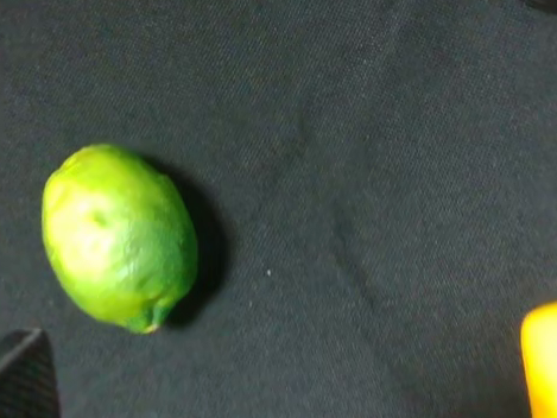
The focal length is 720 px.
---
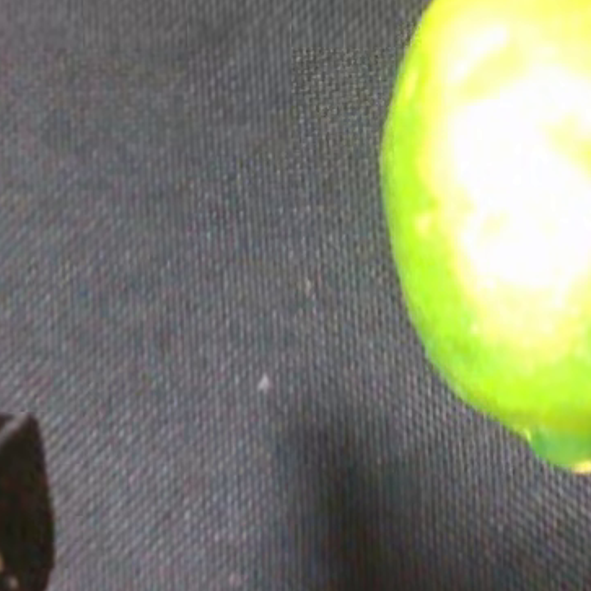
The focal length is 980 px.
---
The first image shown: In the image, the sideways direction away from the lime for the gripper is right.
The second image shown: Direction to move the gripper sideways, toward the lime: right.
